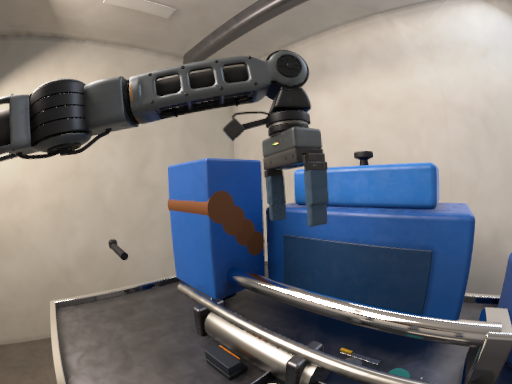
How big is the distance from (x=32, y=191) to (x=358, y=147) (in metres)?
2.772

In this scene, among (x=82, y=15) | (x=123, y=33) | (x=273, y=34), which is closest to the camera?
(x=82, y=15)

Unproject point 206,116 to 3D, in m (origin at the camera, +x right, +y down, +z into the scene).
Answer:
(-0.574, -0.875, 2.737)

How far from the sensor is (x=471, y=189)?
1.280 m

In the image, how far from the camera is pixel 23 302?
1.304 meters

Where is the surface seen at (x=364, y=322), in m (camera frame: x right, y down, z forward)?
(0.243, 0.292, 0.464)

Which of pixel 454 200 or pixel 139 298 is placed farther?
pixel 454 200

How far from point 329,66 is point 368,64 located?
15.40 inches

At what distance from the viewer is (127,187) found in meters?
2.107

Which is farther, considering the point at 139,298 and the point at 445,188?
the point at 445,188

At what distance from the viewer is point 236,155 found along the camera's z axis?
3011 mm

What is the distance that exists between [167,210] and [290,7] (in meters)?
2.097

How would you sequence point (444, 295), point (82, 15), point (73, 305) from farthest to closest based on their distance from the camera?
point (82, 15) > point (73, 305) > point (444, 295)

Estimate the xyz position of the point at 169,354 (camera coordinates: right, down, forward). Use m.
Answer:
(-0.242, 0.455, 0.560)

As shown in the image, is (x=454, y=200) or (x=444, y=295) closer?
(x=444, y=295)

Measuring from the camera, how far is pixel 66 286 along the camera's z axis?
1.631 meters

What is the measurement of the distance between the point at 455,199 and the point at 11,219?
3.444 m

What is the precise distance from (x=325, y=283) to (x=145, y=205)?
196.7 cm

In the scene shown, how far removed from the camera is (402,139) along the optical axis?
5.397 ft

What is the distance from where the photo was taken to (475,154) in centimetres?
124.0

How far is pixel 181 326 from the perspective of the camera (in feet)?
2.352

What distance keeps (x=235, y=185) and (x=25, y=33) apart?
97.58 inches

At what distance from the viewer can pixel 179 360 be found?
0.538 m
